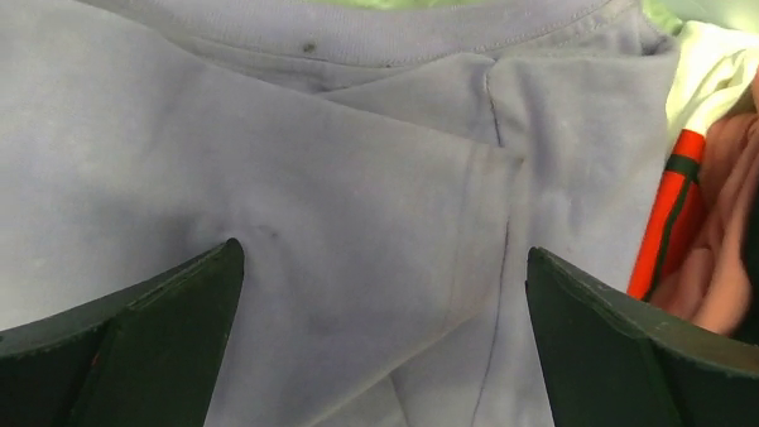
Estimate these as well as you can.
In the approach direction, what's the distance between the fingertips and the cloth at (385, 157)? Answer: roughly 3.3 centimeters
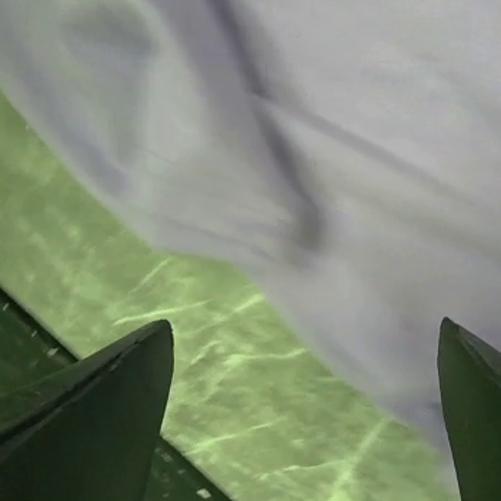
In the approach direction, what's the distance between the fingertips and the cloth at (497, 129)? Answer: roughly 8.2 centimeters
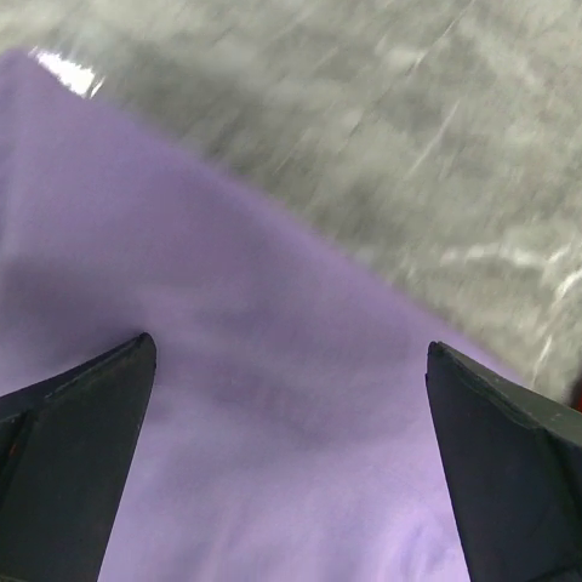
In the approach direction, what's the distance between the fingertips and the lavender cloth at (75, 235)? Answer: roughly 2.1 centimeters
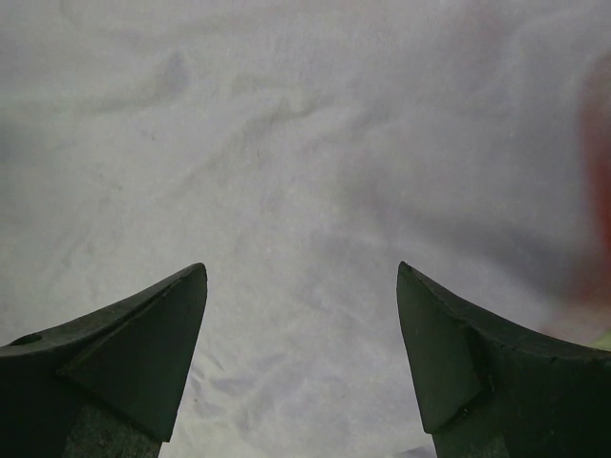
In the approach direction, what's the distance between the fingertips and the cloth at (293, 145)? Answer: roughly 8.9 centimeters
